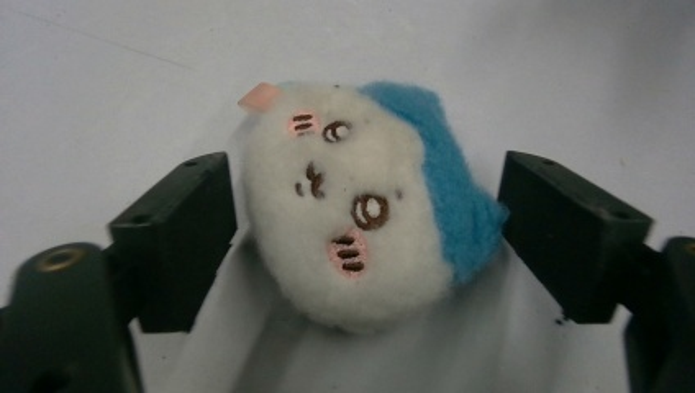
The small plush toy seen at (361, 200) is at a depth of 3.0 in.
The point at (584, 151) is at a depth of 4.6 in.
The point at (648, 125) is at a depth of 4.8 in.
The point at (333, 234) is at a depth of 3.0 in.
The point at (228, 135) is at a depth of 4.8 in.
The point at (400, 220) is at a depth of 3.0 in.
